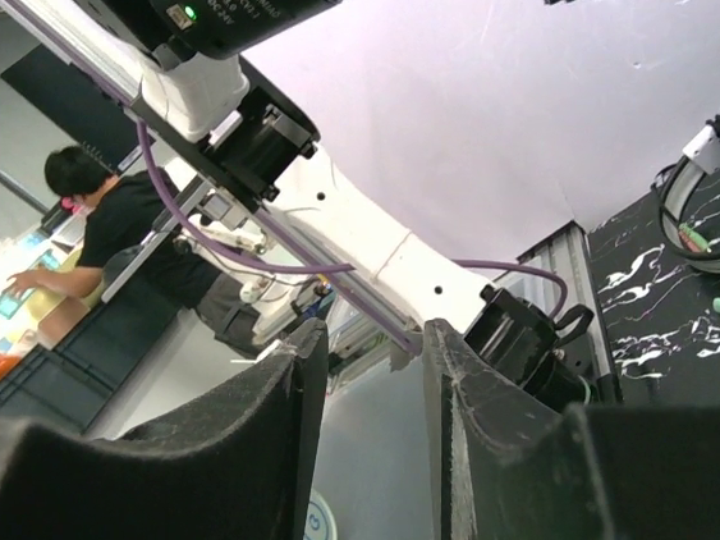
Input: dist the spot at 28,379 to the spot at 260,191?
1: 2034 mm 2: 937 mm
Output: 1
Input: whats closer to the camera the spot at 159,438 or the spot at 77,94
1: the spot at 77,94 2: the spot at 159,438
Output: 2
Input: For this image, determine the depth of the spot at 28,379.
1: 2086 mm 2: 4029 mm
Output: 1
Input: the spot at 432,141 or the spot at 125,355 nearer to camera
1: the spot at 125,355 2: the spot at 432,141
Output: 2
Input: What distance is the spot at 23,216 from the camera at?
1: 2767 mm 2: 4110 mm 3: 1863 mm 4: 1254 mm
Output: 1
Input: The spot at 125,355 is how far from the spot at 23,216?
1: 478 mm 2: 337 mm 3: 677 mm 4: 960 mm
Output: 4
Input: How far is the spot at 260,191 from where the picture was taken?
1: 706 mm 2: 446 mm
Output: 2
